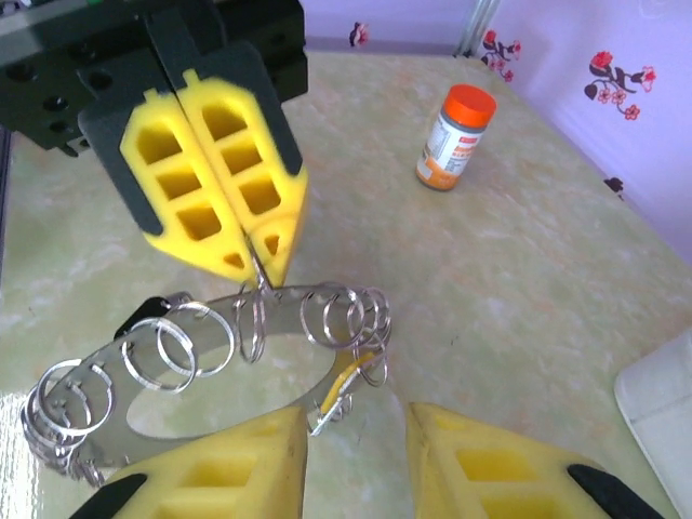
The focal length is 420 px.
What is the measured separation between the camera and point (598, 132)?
627mm

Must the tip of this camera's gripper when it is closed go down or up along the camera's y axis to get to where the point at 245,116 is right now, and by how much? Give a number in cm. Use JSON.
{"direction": "up", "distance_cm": 7.8}

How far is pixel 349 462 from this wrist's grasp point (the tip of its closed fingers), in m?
0.219

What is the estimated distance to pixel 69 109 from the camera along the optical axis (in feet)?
0.426

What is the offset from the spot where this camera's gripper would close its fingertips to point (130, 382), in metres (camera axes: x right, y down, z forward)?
(-0.068, 0.001, 0.035)

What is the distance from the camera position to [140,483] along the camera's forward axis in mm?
61

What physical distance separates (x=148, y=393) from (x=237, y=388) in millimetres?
59

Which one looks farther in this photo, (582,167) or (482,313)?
(582,167)

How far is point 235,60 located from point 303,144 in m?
0.385

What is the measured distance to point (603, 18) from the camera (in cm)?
59.6

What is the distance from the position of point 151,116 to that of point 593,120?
2.263ft

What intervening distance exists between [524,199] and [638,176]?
197mm

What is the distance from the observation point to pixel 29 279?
31.6cm

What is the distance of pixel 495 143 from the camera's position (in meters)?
0.597

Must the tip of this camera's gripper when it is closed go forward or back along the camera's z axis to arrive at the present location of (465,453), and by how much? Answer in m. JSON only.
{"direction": "back", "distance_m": 0.023}

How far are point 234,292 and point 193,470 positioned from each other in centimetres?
29.1

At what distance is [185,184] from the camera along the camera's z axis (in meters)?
0.123

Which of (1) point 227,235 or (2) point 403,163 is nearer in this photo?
(1) point 227,235

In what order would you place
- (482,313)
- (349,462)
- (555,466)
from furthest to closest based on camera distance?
(482,313) → (349,462) → (555,466)

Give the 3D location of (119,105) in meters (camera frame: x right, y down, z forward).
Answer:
(-0.062, -0.042, 0.113)

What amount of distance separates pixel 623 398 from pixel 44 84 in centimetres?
43.7

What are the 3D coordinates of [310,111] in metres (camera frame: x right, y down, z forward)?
(-0.049, -0.190, 0.539)

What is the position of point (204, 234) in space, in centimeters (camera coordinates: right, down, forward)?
(-4.5, -0.8, 13.1)

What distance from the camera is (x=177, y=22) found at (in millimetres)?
114

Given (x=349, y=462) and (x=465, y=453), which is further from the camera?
(x=349, y=462)

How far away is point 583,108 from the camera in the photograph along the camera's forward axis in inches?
25.30

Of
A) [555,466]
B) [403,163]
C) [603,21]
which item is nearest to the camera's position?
[555,466]
